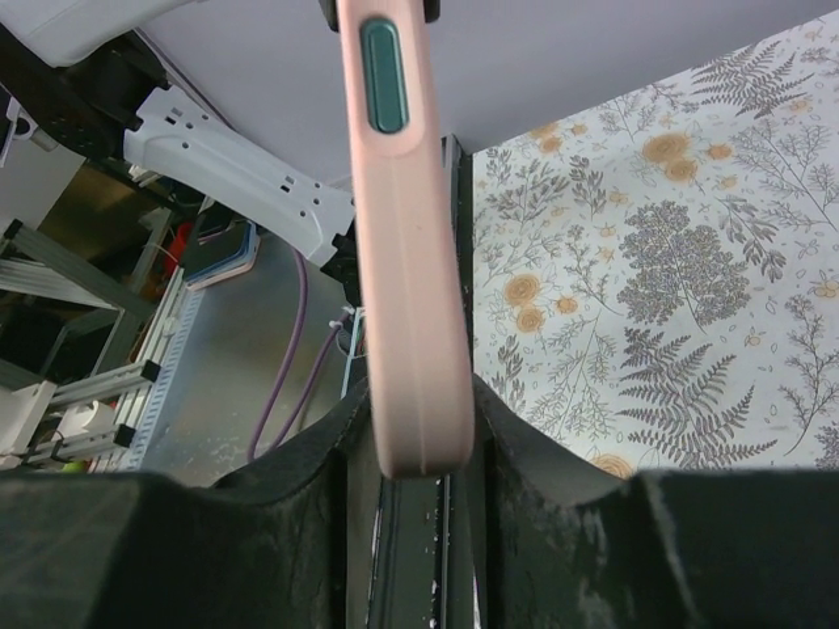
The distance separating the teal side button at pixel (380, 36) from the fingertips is 10 cm.
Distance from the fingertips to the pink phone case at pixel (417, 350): 9 cm.
